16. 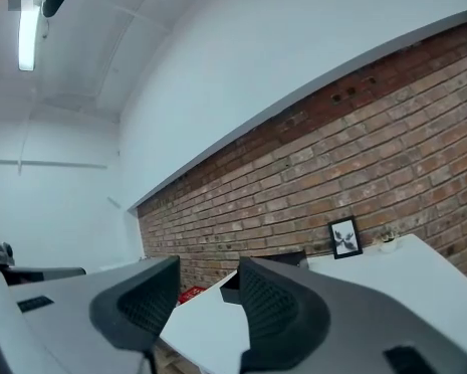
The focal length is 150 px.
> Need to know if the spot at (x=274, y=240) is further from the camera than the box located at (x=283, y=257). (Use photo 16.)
yes
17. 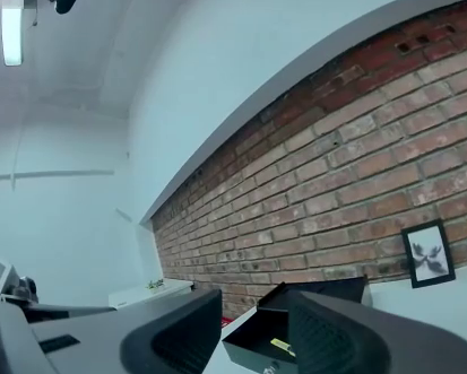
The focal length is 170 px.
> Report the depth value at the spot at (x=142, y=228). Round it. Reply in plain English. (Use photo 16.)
It's 1.73 m away.
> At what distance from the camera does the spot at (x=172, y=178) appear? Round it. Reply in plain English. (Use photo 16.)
It's 1.13 m away.
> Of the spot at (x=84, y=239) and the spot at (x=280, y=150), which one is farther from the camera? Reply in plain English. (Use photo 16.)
The farther one is the spot at (x=84, y=239).
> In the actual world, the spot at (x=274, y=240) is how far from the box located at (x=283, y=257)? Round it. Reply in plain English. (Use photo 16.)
Around 0.19 m, point to point.
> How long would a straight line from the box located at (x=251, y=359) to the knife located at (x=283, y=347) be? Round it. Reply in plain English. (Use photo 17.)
Around 0.08 m.
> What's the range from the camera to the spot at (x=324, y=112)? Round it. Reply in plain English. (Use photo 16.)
About 0.61 m from the camera.
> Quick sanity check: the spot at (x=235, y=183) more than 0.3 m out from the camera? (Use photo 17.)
yes
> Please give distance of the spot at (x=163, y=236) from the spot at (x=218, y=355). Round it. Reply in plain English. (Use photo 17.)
Roughly 1.49 m in a straight line.
